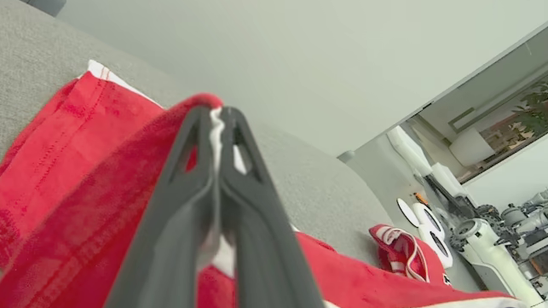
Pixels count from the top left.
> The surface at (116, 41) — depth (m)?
0.667 m
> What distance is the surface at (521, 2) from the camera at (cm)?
97.5 cm
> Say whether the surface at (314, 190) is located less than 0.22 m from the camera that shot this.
no
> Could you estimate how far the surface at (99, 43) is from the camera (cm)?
33.6 cm
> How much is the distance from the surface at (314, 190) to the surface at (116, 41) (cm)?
41.8 cm
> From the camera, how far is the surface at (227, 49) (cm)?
77.4 cm
